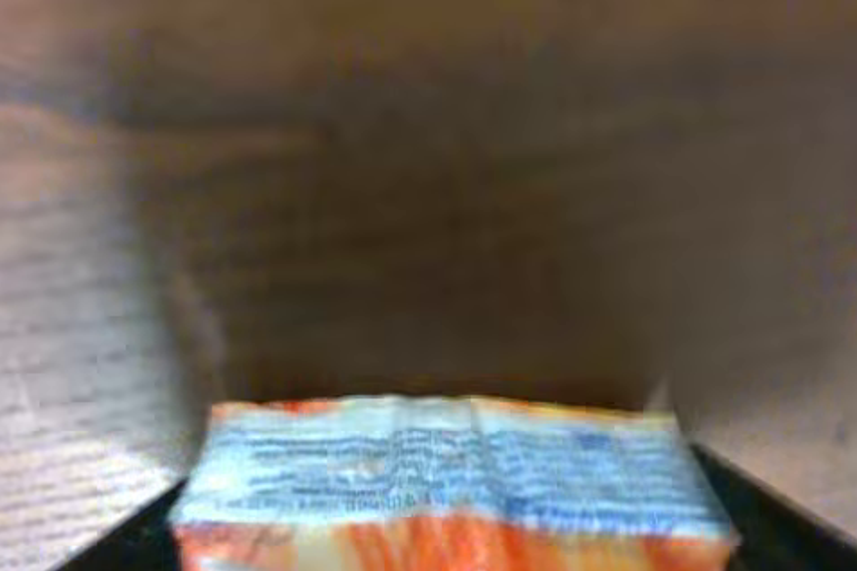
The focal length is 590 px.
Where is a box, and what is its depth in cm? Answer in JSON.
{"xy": [451, 509], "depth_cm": 6.8}
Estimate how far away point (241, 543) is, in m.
0.07
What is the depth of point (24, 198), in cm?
8.0
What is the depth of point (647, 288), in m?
0.09
